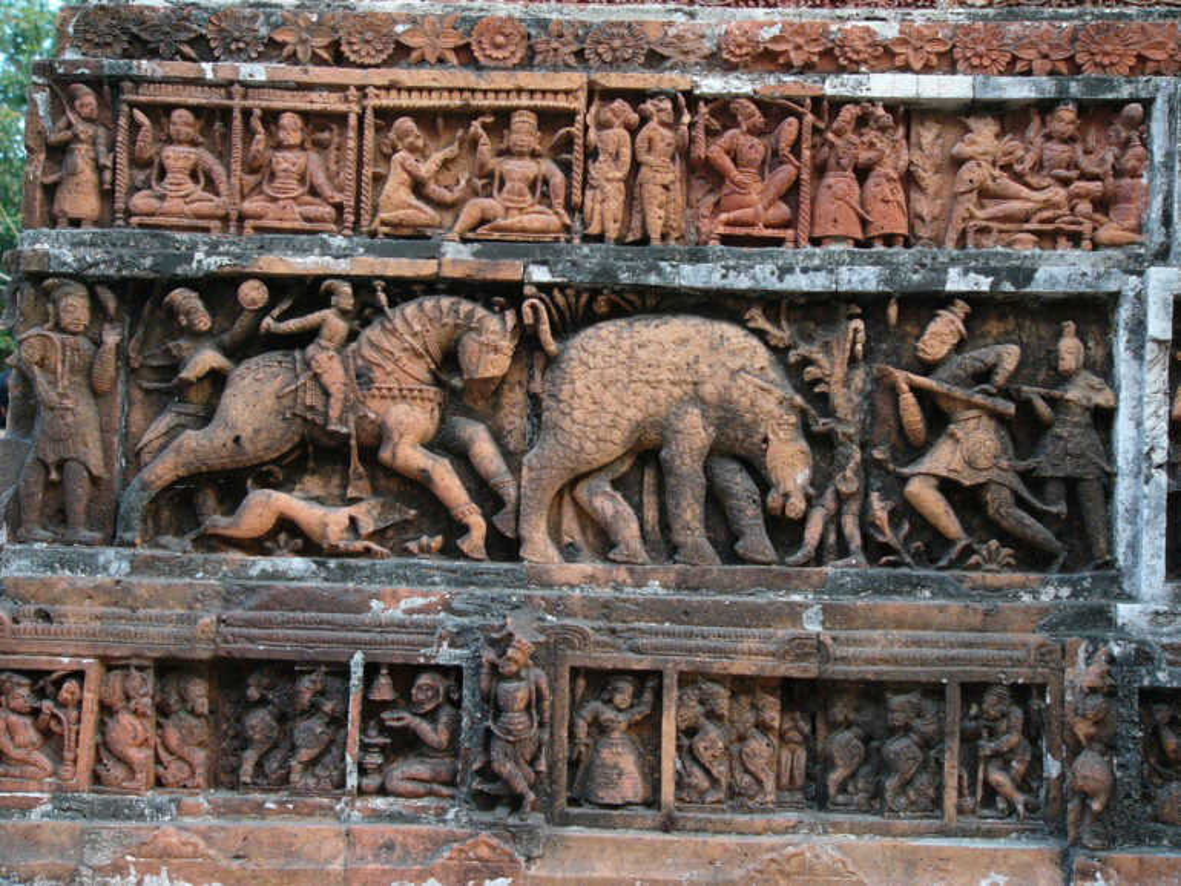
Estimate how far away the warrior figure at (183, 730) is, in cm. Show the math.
Edges: (185, 671), (180, 788)
True size ≈ 14.8 cm
Size in the image = √((185 − 180)² + (788 − 671)²) = 117 px
Focal length ≈ 2220 px
Depth = focal length × true size / size in the image = 2220 × 14.8 / 117 = 280.8 cm
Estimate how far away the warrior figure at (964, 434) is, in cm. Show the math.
Edges: (959, 300), (1025, 544)
True size ≈ 32.1 cm
Size in the image = √((1025 − 959)² + (544 − 300)²) = 253 px
Depth = focal length × true size / size in the image = 2220 × 32.1 / 253 = 281.7 cm
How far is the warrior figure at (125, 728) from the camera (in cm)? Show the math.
Edges: (129, 667), (124, 790)
True size ≈ 15.6 cm
Size in the image = √((129 − 124)² + (790 − 667)²) = 123 px
Depth = focal length × true size / size in the image = 2220 × 15.6 / 123 = 281.6 cm
